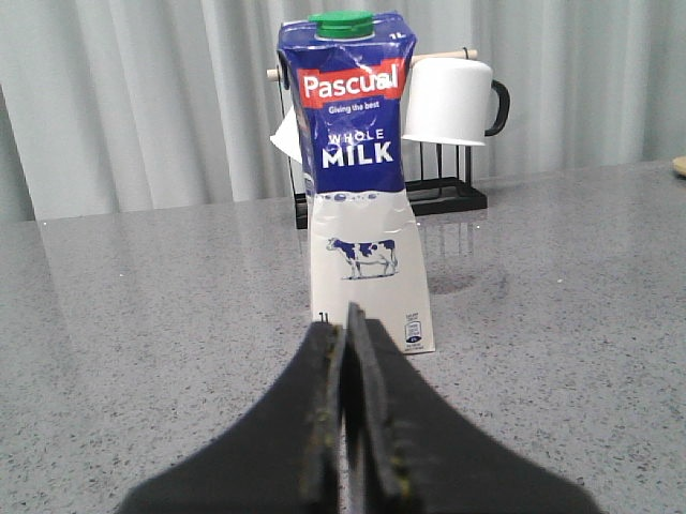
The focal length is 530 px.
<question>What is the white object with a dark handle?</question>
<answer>a mug</answer>
<question>Across and up/down, how far is the milk seen at [359, 181] from where the TCP is pointing? [cm] Reply in plain English.</question>
<answer>It needs 1.1 centimetres to the right and 0.1 centimetres up.</answer>
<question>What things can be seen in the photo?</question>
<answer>milk carton, white mug, black rack, speckled surface, pale curtain-like backdrop, dark gripper</answer>
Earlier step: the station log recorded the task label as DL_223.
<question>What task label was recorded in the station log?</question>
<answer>DL_223</answer>
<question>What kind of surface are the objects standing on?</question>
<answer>They are standing on a grey speckled surface that looks like a stone countertop.</answer>
